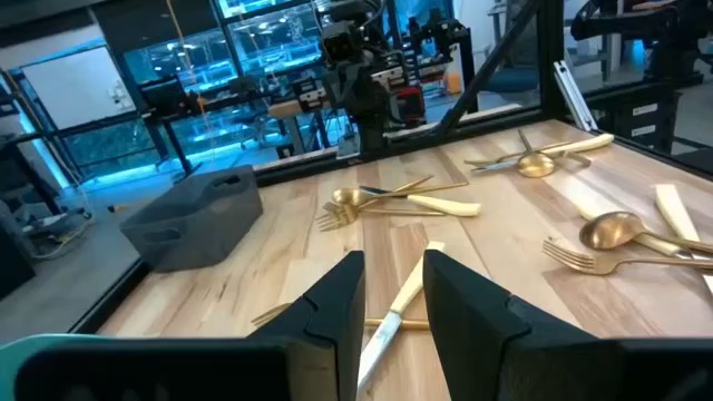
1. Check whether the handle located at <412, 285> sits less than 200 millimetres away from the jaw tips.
no
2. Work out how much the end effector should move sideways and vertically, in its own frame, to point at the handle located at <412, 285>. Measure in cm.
right by 3.9 centimetres / down by 13.3 centimetres
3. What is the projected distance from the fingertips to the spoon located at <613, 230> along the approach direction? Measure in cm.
21.5 centimetres
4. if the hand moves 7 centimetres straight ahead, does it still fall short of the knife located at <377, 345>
yes
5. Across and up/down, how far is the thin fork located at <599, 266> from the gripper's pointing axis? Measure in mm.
right by 204 millimetres / down by 107 millimetres
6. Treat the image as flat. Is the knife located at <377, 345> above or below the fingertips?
below
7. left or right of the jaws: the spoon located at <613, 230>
right
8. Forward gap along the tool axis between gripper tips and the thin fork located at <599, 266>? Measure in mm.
186 millimetres
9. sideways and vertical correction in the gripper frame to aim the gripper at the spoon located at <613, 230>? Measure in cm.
right by 22.9 centimetres / down by 8.4 centimetres
